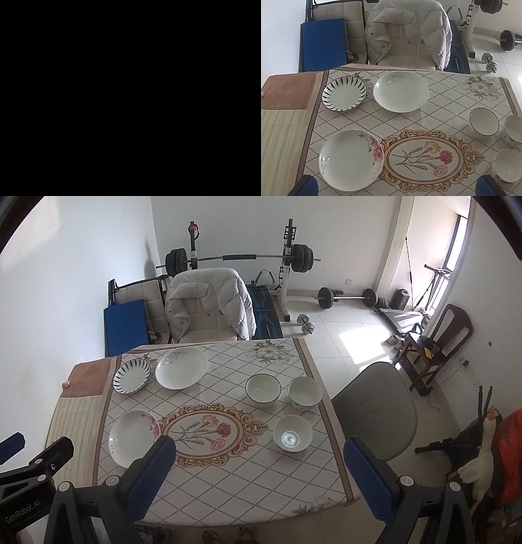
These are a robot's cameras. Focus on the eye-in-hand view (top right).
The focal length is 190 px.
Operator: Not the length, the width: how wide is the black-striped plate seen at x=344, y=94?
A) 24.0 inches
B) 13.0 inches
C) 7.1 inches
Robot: C) 7.1 inches
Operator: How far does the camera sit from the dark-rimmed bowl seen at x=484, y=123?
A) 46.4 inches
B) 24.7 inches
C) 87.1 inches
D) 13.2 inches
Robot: B) 24.7 inches
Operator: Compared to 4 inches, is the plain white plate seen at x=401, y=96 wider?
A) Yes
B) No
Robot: A) Yes
